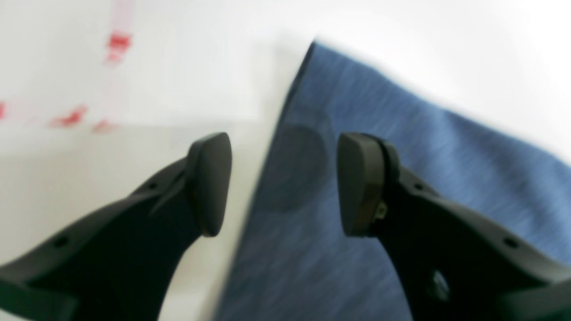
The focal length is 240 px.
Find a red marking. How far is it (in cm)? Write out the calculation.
Position in the image: (66, 121)
Endpoints: (57, 126), (87, 109)
Size in the image = sqrt((87 - 57)**2 + (126 - 109)**2) = 34 px
True size ~ 1.4 cm
Distance from the camera = focal length * true size / size in the image = 240 * 1.4 / 34 = 9.9 cm
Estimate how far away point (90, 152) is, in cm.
10.6
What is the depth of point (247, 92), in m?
0.120
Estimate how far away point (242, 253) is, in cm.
11.8
